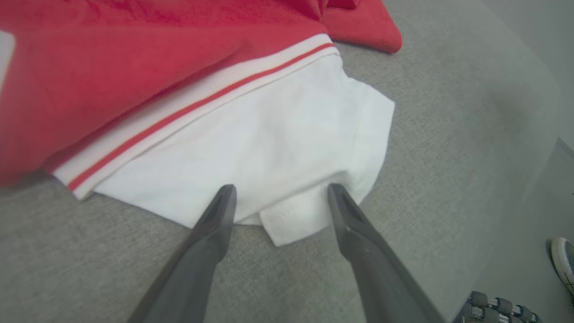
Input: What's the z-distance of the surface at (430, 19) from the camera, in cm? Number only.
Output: 27.5
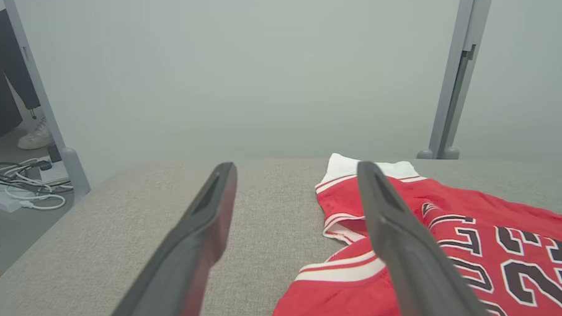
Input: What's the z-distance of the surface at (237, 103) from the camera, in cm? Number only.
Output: 73.2
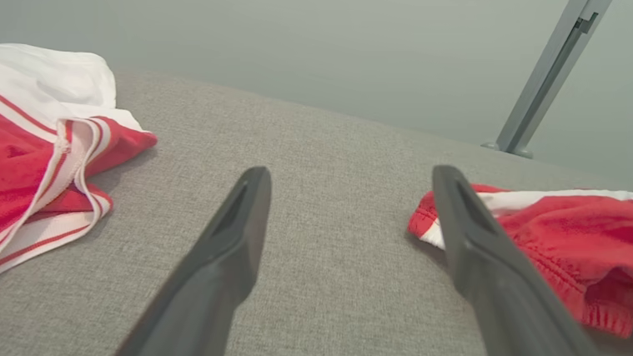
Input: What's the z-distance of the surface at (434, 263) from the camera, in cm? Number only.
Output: 25.7
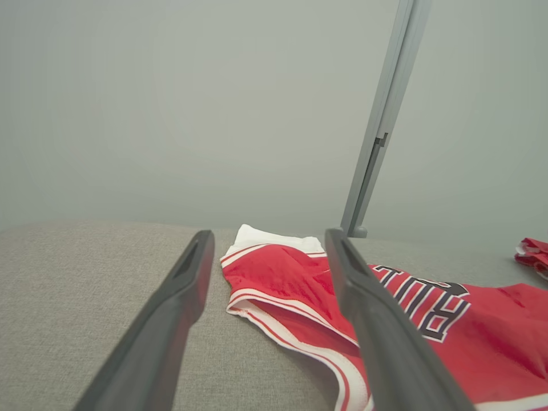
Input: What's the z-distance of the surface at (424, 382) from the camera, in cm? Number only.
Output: 5.3
